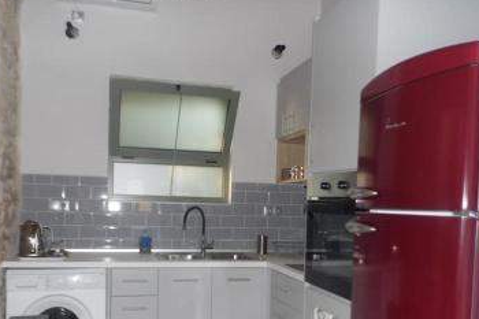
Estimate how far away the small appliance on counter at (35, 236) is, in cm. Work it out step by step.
Endpoints: (33, 220), (33, 256)
True size ~ 25.7 cm
Apparent size = 256 - 220 = 36 px
Focal length ~ 450 px
Distance = focal length * true size / apparent size = 450 * 25.7 / 36 = 321.2 cm
